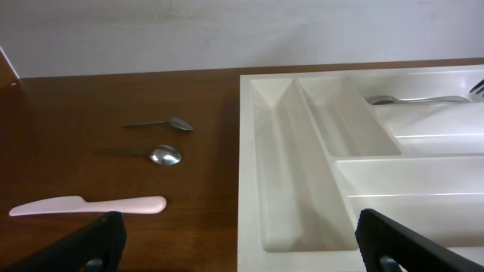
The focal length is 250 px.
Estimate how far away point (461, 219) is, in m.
0.244
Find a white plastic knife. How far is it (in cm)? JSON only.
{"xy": [64, 204], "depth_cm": 27.9}
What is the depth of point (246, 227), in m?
0.190
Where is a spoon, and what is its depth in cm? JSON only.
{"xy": [175, 121], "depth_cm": 39.7}
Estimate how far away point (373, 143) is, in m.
0.302
